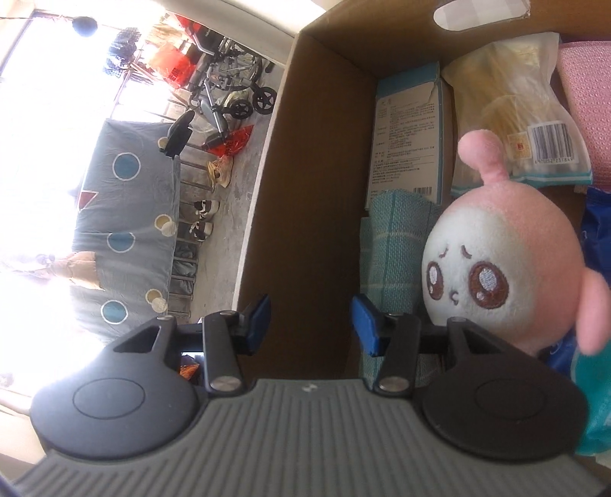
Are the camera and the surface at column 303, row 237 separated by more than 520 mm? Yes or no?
No
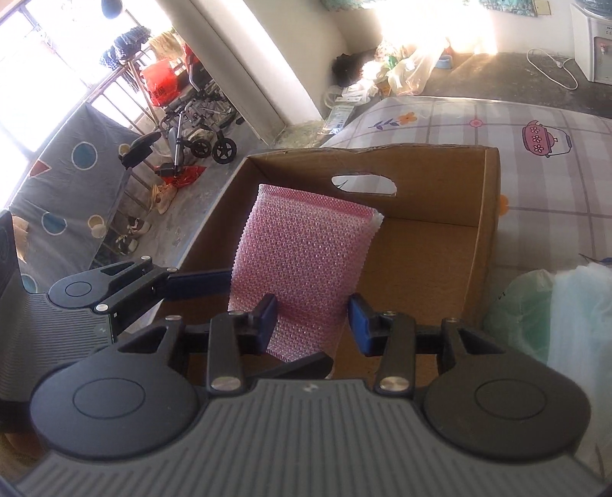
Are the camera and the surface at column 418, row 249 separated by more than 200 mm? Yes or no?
Yes
